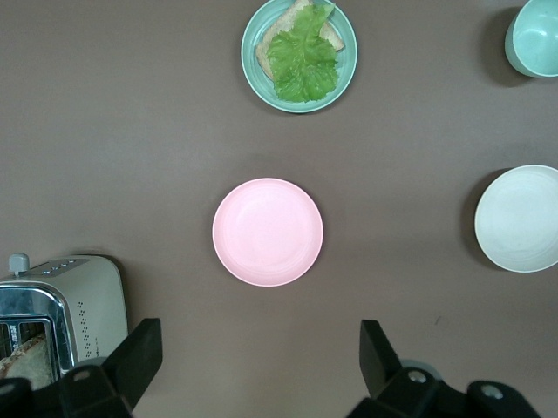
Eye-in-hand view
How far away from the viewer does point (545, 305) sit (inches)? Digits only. 25.1
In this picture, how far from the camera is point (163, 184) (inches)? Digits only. 24.3
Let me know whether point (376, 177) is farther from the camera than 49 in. No.
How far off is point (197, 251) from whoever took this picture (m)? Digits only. 0.632
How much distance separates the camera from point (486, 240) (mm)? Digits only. 603
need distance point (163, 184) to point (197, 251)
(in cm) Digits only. 13.8
